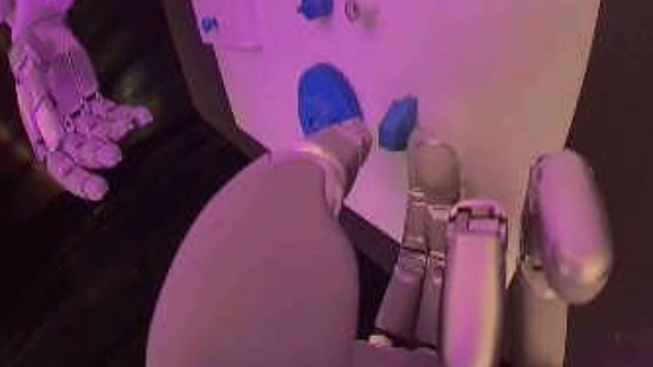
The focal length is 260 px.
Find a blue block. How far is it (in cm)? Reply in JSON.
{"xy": [401, 116], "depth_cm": 13.0}
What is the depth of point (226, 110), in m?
0.40
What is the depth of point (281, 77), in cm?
22.3
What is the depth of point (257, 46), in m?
0.22
